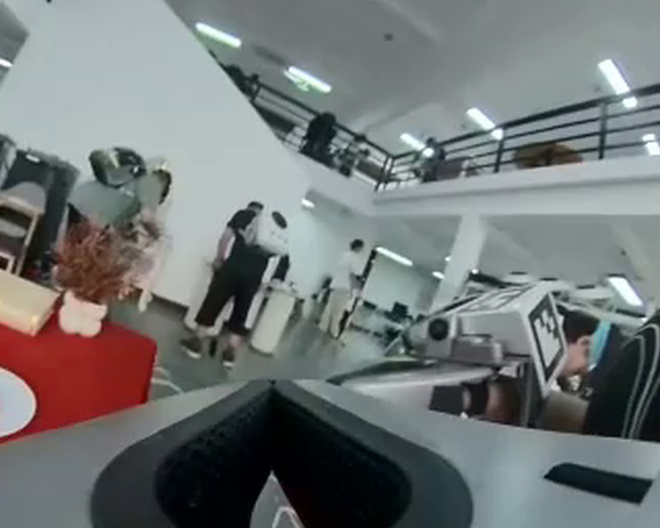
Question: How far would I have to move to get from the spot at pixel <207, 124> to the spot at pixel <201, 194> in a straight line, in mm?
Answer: 787 mm.

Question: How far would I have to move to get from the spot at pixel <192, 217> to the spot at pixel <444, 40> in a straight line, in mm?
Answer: 5030 mm.

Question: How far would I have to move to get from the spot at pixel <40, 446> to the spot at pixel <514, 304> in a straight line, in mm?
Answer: 260 mm.

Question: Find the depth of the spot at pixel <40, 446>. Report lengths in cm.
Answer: 4.9 cm.

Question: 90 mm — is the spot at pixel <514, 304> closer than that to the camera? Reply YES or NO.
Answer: NO.

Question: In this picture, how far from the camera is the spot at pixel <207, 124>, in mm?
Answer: 2965 mm.

